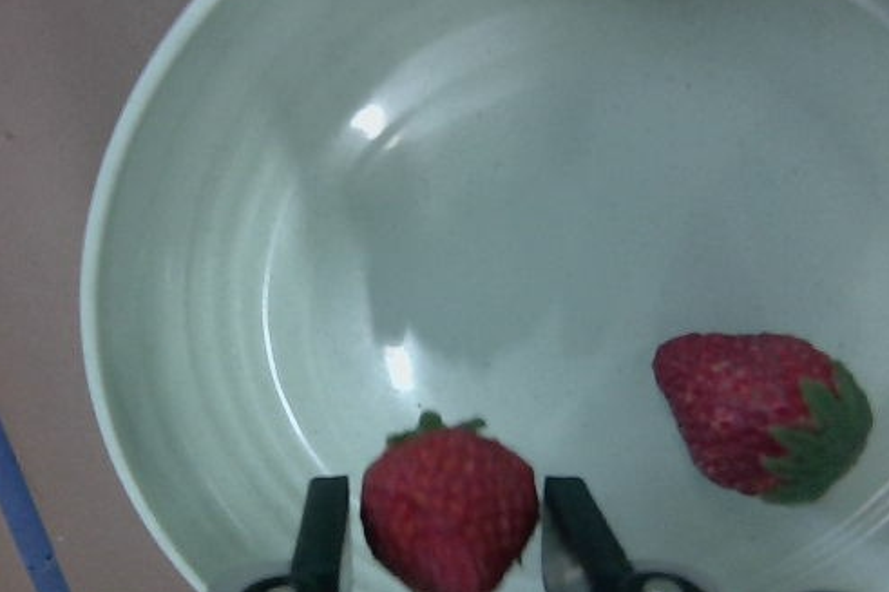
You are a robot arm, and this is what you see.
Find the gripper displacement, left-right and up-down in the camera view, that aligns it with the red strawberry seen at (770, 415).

right 5.6 cm / up 2.3 cm

